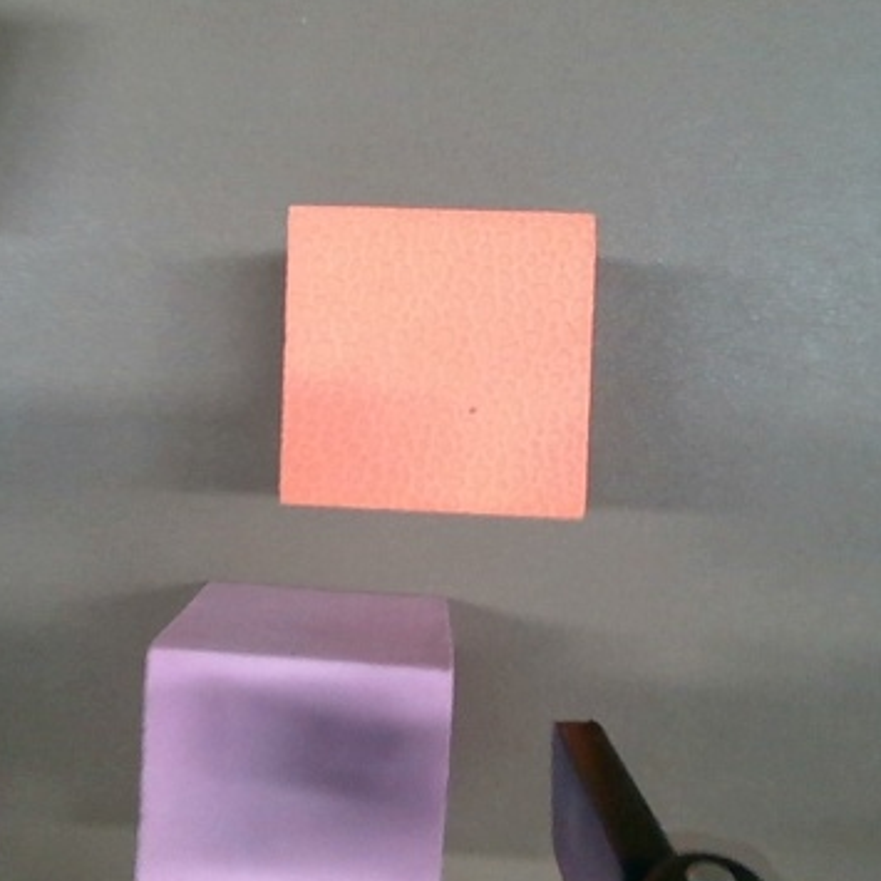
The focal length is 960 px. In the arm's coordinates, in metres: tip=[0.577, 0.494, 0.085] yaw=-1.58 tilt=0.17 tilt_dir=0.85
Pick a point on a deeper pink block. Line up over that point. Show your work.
Deeper pink block: at (294, 706)
Going straight down, the gripper lands at: (293, 697)
Error right in the picture ≈ 0.000 m
Error up in the picture ≈ -0.002 m
Picture right, in the arm's axes = (cos(yaw), sin(yaw)) = (cos(-1.58), sin(-1.58)) = (-0.009, -1.000)
Picture up, in the arm's axes = (-sin(yaw), cos(yaw)) = (1.000, -0.009)
Move = error right × picture right + error up × picture up = 0.000 × (-0.009, -1.000) + (-0.002) × (1.000, -0.009) = (-0.002, 0.000) m
Target = tip + move = (0.577, 0.494) + (-0.002, 0.000) = (0.575, 0.494) m
Length of the move = √((-0.002)² + 0.000²) = 0.002 m
Lined up already (within 0.02 m)? 0.002 < 0.02, so yes
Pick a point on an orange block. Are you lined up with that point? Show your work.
Orange block: at (438, 323)
Going straight down, the gripper lands at: (293, 697)
Error right in the picture ≈ 0.029 m
Error up in the picture ≈ 0.071 m
Picture right, in the arm's axes = (cos(yaw), sin(yaw)) = (cos(-1.58), sin(-1.58)) = (-0.009, -1.000)
Picture up, in the arm's axes = (-sin(yaw), cos(yaw)) = (1.000, -0.009)
Move = error right × picture right + error up × picture up = 0.029 × (-0.009, -1.000) + 0.071 × (1.000, -0.009) = (0.071, -0.030) m
Target = tip + move = (0.577, 0.494) + (0.071, -0.030) = (0.648, 0.464) m
Length of the move = √(0.071² + (-0.030)²) = 0.077 m
Lined up (within 0.02 m)? 0.077 ≥ 0.02, so no
